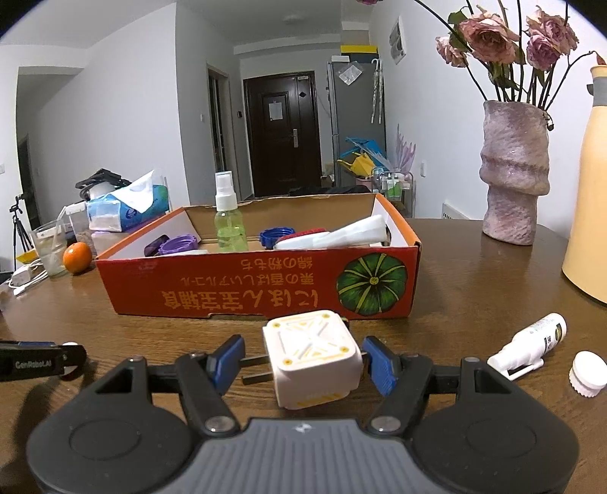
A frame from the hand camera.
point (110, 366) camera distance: 20 centimetres.
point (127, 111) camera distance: 214 centimetres.
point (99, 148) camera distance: 230 centimetres.
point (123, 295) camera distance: 26 centimetres.
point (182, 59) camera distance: 205 centimetres.
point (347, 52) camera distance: 231 centimetres.
